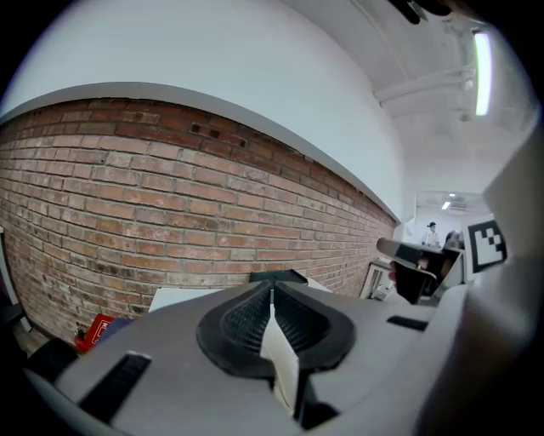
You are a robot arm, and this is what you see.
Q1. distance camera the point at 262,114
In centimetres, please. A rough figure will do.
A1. 37

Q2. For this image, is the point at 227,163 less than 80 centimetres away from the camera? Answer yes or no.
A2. Yes.

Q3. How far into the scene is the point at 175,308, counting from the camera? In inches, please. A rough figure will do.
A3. 2

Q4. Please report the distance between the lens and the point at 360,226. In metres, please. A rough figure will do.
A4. 1.09

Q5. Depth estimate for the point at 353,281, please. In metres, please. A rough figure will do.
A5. 1.17

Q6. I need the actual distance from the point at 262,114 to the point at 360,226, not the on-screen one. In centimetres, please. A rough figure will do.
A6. 122

